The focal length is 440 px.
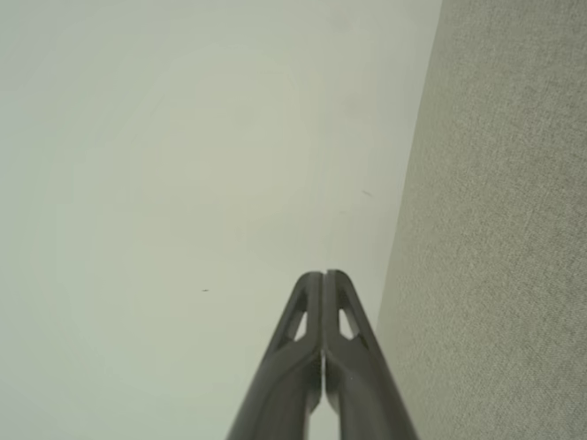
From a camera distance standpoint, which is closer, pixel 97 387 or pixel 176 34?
pixel 176 34

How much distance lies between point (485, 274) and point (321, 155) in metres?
0.376

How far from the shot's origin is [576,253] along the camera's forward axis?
181 millimetres

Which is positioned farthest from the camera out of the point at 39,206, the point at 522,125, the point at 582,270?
the point at 39,206

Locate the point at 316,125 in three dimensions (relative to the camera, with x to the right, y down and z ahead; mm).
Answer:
(30, -125, 587)

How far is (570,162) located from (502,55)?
0.106 m

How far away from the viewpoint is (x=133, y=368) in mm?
768

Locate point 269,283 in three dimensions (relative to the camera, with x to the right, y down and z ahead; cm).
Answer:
(-3.9, 10.3, 70.6)

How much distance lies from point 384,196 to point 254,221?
0.641 ft

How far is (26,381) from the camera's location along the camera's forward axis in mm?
766

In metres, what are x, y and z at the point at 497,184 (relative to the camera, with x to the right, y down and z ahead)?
(0.123, -0.021, 0.253)

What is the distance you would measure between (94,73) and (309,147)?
283 mm

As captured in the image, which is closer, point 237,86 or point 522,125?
point 522,125

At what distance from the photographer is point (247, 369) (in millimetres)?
787

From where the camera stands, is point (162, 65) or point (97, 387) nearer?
point (162, 65)

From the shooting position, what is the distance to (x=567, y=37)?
0.201m

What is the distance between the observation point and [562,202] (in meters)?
0.194

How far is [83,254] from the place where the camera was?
2.260ft

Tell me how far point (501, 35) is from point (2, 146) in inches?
24.45

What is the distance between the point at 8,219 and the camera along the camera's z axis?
2.169 ft

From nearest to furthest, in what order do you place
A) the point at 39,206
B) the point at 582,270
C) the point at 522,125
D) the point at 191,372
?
the point at 582,270 → the point at 522,125 → the point at 39,206 → the point at 191,372

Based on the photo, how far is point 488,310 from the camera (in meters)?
0.251

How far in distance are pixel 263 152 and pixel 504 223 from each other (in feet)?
1.348
